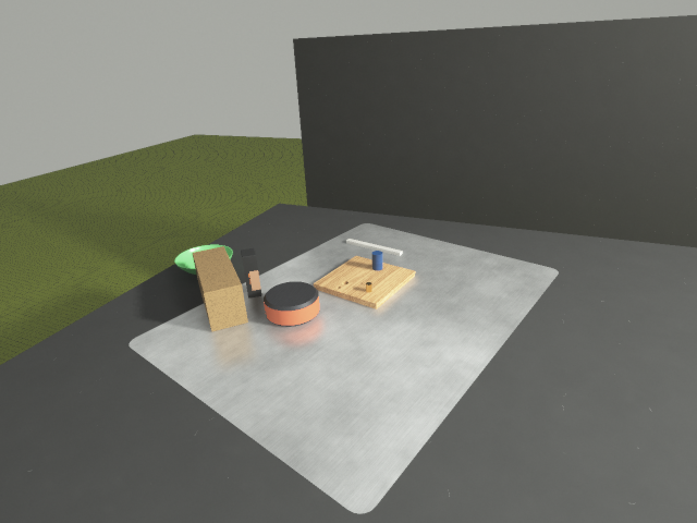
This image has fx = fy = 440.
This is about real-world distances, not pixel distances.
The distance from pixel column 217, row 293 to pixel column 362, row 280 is 24.7 centimetres.
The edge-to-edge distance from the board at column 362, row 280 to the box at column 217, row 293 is 12.5 centimetres.
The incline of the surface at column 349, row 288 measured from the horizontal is 3 degrees.
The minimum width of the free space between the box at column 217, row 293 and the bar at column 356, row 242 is 25.8 centimetres.
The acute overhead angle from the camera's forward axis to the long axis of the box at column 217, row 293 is 23 degrees.
